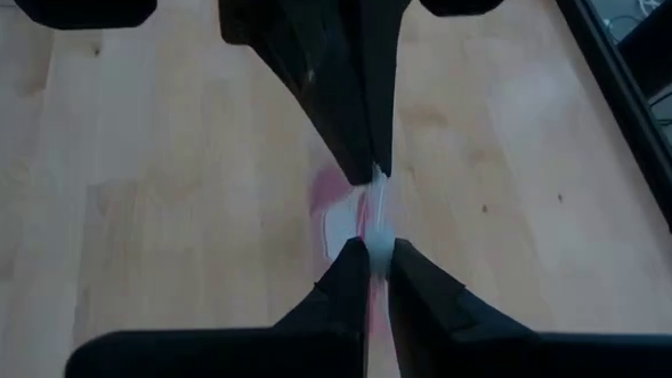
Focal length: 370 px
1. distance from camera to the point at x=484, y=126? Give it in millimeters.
Around 334 mm.
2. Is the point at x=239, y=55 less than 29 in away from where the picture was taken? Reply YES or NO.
YES.
